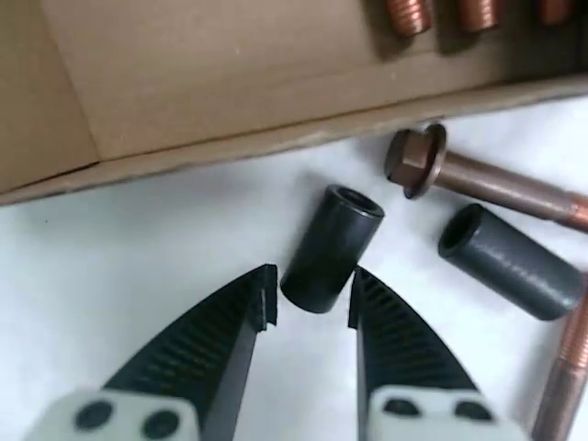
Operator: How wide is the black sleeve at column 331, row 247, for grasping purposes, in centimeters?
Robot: Close to 1.8 cm.
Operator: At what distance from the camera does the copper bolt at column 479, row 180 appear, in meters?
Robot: Around 0.108 m.
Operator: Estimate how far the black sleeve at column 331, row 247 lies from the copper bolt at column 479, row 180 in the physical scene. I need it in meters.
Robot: It's about 0.043 m.
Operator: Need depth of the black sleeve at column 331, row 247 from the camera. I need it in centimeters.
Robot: The camera is 11.7 cm from the black sleeve at column 331, row 247.
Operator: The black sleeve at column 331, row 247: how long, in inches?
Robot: Maybe 1.6 in.
